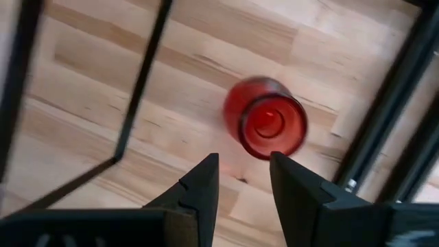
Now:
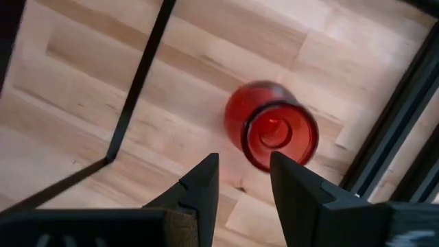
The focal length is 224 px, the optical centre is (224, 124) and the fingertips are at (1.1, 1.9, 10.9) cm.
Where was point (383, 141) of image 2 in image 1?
[375, 128]
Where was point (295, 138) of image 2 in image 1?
[288, 128]
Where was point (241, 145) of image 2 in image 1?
[238, 137]
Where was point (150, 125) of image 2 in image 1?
[154, 124]
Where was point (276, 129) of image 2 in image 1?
[273, 121]
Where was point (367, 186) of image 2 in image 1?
[362, 171]
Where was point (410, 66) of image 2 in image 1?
[397, 56]
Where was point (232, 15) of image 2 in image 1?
[227, 16]
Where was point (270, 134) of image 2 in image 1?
[267, 126]
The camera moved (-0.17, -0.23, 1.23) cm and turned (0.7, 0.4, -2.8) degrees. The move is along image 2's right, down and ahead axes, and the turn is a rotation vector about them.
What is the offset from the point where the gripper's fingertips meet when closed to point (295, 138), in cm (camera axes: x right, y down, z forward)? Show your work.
Same point in image 1: (288, 128)
Lens distortion: small
With the camera's turn undone = (288, 128) rotated by (-0.7, -0.4, 2.8) degrees = (286, 134)
Parallax in x = 286 - 295 = -9 px, too small to triangulate
Depth: about 13.3 cm
Right of the camera = (x - centre x) * depth / focal length = (295 - 224) * 13.3 / 224 = 4.2 cm
Down from the camera = (y - centre y) * depth / focal length = (138 - 124) * 13.3 / 224 = 0.8 cm
Offset = (right, down, depth) - fingertips = (4.2, 0.8, 13.3) - (1.1, 1.9, 10.9) = (3.1, -1.1, 2.4) cm
Between the fingers? no
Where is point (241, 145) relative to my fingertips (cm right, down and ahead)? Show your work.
Same point in image 1: (238, 137)
Lens distortion: small
With the camera's turn undone = (238, 137) rotated by (-0.7, -0.4, 2.8) degrees = (236, 140)
Parallax in x = 236 - 241 = -5 px, too small to triangulate
Depth: about 12.7 cm
Right of the camera = (x - centre x) * depth / focal length = (241 - 224) * 12.7 / 224 = 1.0 cm
Down from the camera = (y - centre y) * depth / focal length = (145 - 124) * 12.7 / 224 = 1.2 cm
Offset = (right, down, depth) - fingertips = (1.0, 1.2, 12.7) - (1.1, 1.9, 10.9) = (-0.1, -0.7, 1.8) cm
Between the fingers? no
